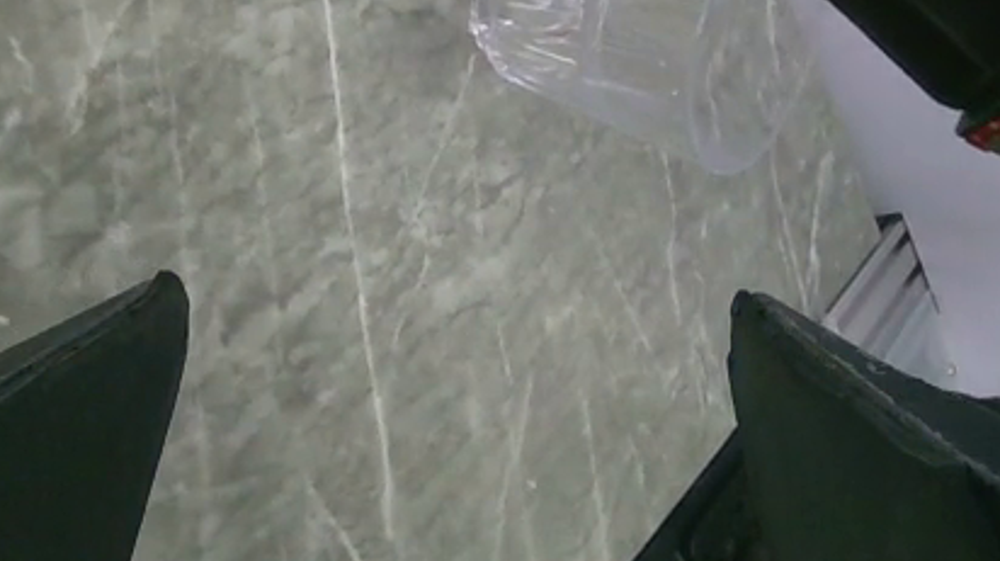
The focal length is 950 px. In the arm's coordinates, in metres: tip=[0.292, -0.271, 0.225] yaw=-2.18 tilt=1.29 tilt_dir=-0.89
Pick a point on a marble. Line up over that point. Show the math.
Marble: at (115, 13)
Spot straight below the gripper: (8, 386)
Offset right in the image ≈ 0.015 m
Offset up in the image ≈ 0.134 m
Image right, in the arm's axes = (cos(yaw), sin(yaw)) = (cos(-2.18), sin(-2.18)) = (-0.572, -0.820)
Image up, in the arm's axes = (-sin(yaw), cos(yaw)) = (0.820, -0.572)
Move = offset right × image right + offset up × image up = 0.015 × (-0.572, -0.820) + 0.134 × (0.820, -0.572) = (0.101, -0.089) m
Goal = tip + move = (0.292, -0.271) + (0.101, -0.089) = (0.393, -0.360) m
Distance to move = √(0.101² + (-0.089)²) = 0.135 m
Lined up before moving (within 0.02 m)? 0.135 ≥ 0.02, so no
